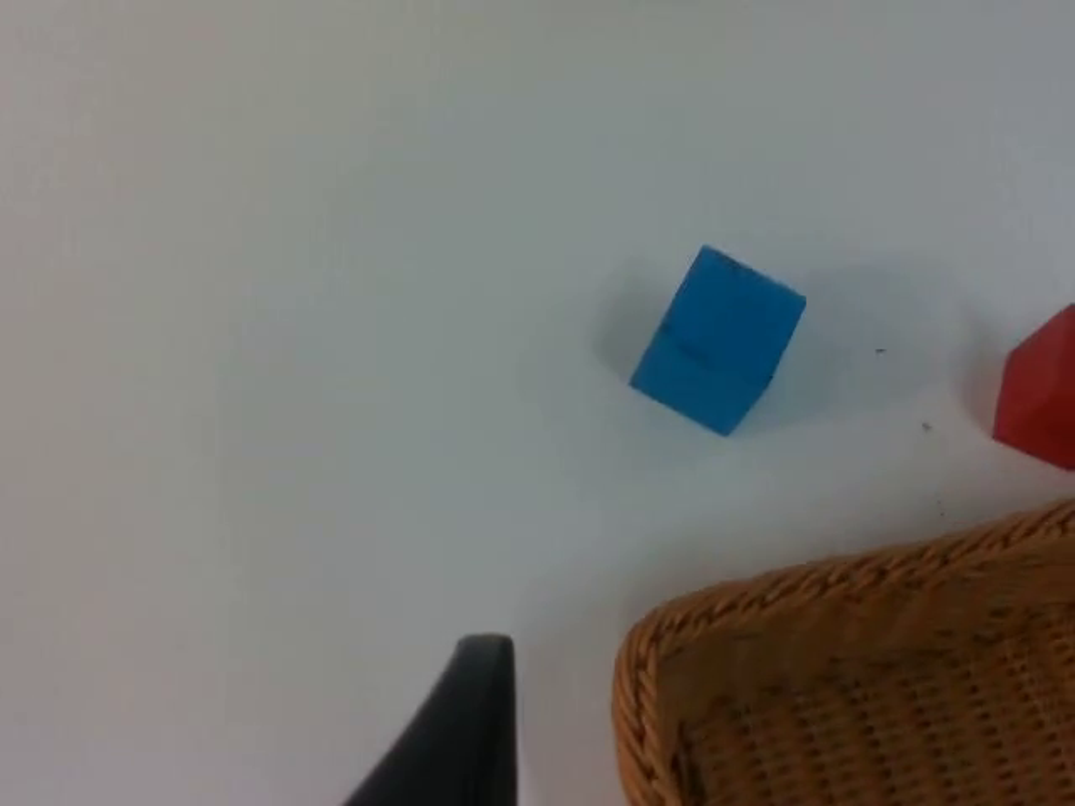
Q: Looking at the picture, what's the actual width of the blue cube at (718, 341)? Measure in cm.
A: Around 4.9 centimetres, I'd say.
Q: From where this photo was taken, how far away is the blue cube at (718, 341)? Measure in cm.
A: About 41.0 centimetres.
